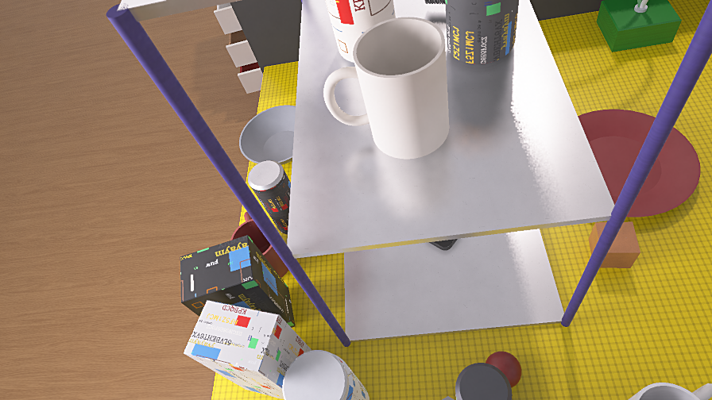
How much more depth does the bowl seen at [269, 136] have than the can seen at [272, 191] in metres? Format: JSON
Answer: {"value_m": 0.228}
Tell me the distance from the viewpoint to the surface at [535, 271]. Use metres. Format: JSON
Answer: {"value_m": 0.635}
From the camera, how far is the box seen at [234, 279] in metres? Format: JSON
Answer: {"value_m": 0.540}
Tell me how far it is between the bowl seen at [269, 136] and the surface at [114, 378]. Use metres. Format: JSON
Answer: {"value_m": 1.058}
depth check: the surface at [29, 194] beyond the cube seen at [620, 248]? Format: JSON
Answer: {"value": true}
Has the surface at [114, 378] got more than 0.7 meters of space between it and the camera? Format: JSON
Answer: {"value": true}
